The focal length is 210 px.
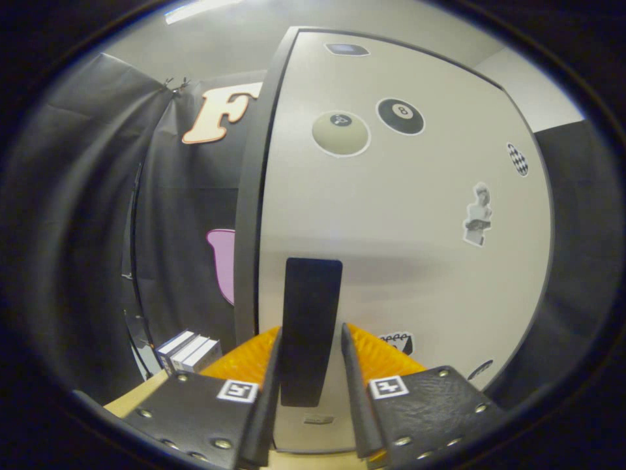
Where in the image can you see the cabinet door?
[407, 260]

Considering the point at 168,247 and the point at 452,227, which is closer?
the point at 452,227

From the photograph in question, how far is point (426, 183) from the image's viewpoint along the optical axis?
14.3 centimetres

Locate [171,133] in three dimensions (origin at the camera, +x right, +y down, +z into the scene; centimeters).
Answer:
(-49.4, -41.7, 54.7)

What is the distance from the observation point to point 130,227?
1.699 feet

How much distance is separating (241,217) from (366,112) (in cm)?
13.5

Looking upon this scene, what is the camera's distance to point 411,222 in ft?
0.469

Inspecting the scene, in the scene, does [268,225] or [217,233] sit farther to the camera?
[217,233]

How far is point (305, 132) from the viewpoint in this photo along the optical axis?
0.137 metres

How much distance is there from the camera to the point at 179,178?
1.795 ft

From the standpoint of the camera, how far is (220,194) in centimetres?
54.5

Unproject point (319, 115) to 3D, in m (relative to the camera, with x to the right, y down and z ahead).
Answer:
(0.005, -0.104, 0.139)

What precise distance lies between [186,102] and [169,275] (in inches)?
28.57

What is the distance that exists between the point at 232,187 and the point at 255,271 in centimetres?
48.5

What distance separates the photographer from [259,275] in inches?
5.13

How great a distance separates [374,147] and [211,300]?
0.603 meters

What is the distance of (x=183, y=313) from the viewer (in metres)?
0.546
